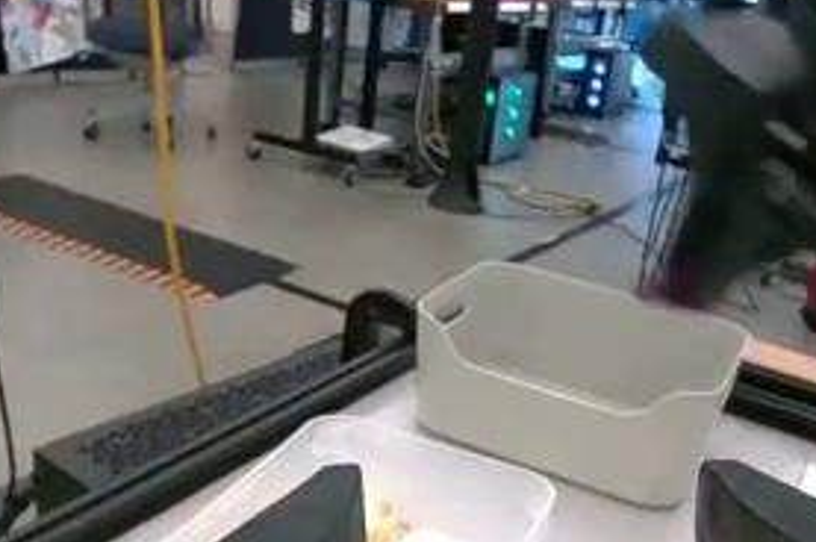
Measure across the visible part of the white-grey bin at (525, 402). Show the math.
Real size ~ 18.3 cm
Edges: (421, 325), (714, 423)
Size in pixels = sqrt((714 - 421)**2 + (423 - 325)**2) = 309 px
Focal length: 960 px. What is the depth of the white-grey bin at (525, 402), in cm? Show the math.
Distance = focal length * real size / size in pixels = 960 * 18.3 / 309 = 56.9 cm
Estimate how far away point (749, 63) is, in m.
0.354
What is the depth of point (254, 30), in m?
5.253
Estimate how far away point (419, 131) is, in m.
4.252
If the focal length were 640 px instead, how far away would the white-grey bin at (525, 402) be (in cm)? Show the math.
Distance = focal length * real size / size in pixels = 640 * 18.3 / 309 = 37.9 cm
